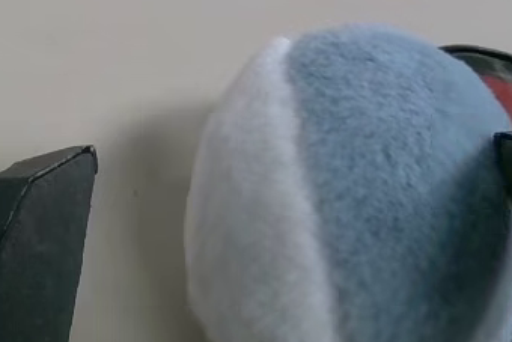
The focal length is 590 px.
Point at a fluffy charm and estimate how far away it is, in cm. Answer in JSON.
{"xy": [360, 265], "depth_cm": 8.6}
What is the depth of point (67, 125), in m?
0.16
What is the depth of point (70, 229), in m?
0.09
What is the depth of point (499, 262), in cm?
9.4
